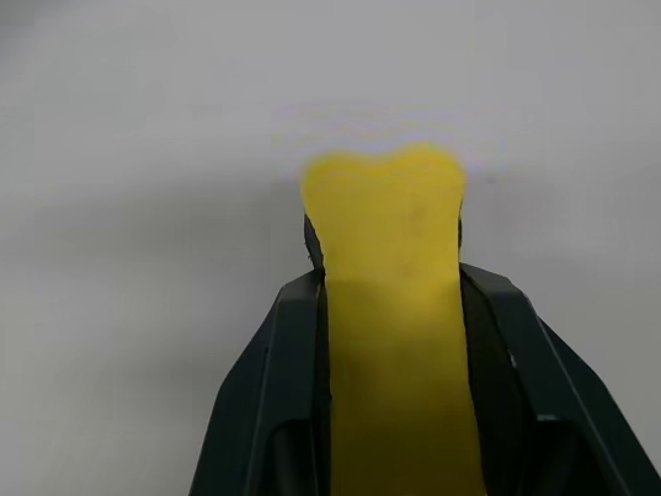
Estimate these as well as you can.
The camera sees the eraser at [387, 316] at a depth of 8.7 cm.
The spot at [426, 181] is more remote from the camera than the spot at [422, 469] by 2.1 cm.
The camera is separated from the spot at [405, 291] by 8.9 cm.
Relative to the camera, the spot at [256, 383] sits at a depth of 6.6 cm.
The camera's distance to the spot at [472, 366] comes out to 8.1 cm.
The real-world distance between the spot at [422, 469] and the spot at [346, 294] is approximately 3.2 cm.
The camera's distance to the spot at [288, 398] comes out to 6.3 cm.
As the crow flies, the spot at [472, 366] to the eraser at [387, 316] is 1.7 cm.
